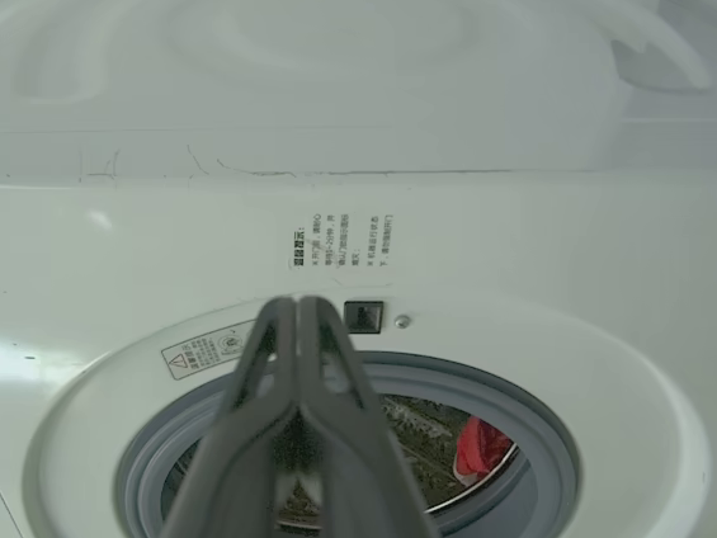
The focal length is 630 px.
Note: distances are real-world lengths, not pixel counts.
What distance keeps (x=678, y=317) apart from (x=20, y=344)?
35.9cm

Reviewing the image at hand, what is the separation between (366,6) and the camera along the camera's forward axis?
1.804ft

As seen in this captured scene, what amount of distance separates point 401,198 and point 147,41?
10.59 inches

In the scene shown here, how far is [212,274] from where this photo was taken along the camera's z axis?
0.307 m

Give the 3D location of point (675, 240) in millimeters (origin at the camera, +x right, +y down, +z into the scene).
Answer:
(155, -14, 323)

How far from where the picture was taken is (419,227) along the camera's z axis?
30.2 cm

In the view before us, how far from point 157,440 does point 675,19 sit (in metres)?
0.530

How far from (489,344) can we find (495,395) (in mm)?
44

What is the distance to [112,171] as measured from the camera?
0.278 meters

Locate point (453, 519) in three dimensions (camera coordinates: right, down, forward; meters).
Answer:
(0.091, 0.243, 0.612)

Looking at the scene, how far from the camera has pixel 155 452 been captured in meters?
0.414

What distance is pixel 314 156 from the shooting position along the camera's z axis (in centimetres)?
29.7

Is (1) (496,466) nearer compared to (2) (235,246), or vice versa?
(2) (235,246)

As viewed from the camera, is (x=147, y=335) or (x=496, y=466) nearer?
(x=147, y=335)

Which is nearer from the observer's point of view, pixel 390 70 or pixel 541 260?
pixel 541 260

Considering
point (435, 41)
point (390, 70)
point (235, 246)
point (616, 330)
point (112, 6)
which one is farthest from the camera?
point (112, 6)

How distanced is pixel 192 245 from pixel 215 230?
15mm

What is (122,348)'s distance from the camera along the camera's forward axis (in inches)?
13.08

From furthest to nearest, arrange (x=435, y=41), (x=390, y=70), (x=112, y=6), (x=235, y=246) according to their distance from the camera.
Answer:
(x=112, y=6)
(x=435, y=41)
(x=390, y=70)
(x=235, y=246)

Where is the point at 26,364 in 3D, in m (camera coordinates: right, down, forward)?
(-0.188, 0.054, 0.334)

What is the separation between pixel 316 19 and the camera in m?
0.508

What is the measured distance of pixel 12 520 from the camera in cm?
42.8

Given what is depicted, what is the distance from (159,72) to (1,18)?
0.714 ft
